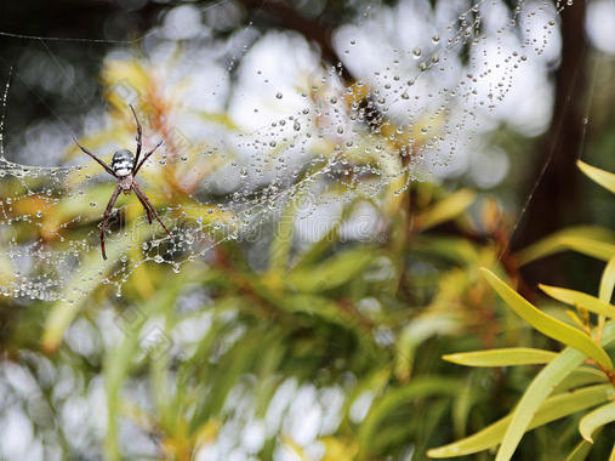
Depth to the spider @ 126,180, please.
[1] 0.144 m [2] 0.084 m [3] 0.421 m [4] 0.246 m
=> [3] 0.421 m
Depth to the green leaf @ 536,421, please.
[1] 0.230 m [2] 0.370 m
=> [2] 0.370 m
Depth to the spot at pixel 238,317, please.
[1] 0.195 m [2] 0.825 m [3] 0.510 m [4] 0.315 m
=> [3] 0.510 m
Depth to the spot at pixel 244,144, please.
[1] 0.488 m [2] 0.975 m
=> [1] 0.488 m
Depth to the spot at pixel 375,333, please.
[1] 1.033 m [2] 0.495 m
=> [2] 0.495 m
Depth to the spot at pixel 177,154, please.
[1] 0.460 m [2] 0.858 m
=> [1] 0.460 m
